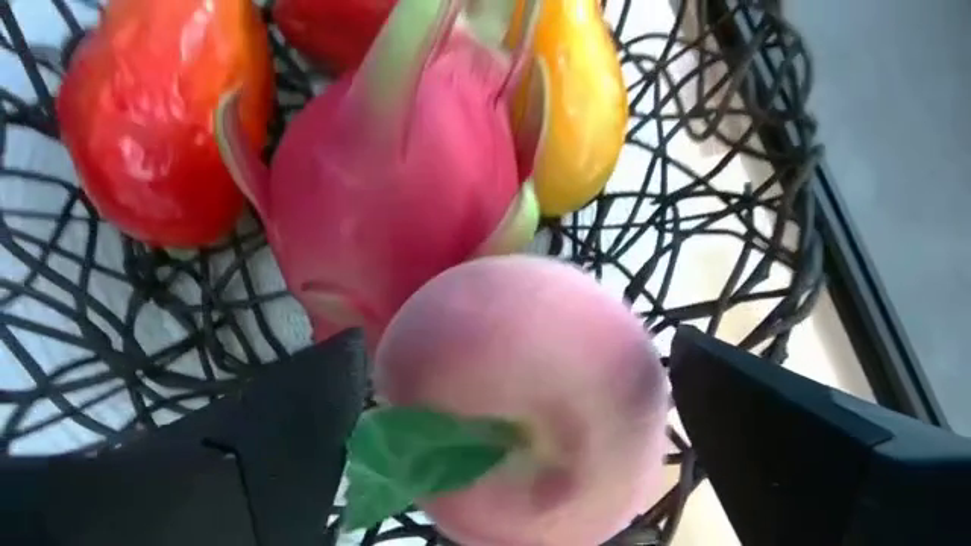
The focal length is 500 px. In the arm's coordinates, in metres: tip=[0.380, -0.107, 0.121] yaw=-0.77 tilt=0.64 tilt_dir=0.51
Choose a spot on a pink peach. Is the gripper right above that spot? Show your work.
Pink peach: pixel (516, 398)
Going straight down, the gripper lands at: (532, 359)
Error right in the picture: about -0.006 m
Error up in the picture: about -0.008 m
Picture right, in the arm's axes = (cos(yaw), sin(yaw)) = (cos(-0.77), sin(-0.77)) = (0.718, -0.696)
Picture up, in the arm's axes = (-sin(yaw), cos(yaw)) = (0.696, 0.718)
Move = error right * picture right + error up * picture up = -0.006 * (0.718, -0.696) + (-0.008) * (0.696, 0.718) = (-0.010, -0.002) m
Goal = tip + move = (0.380, -0.107) + (-0.010, -0.002) = (0.370, -0.109) m
Length of the move = sqrt((-0.010)^2 + (-0.002)^2) = 0.010 m
Lined up (within 0.02 m)? 0.010 < 0.02, so yes
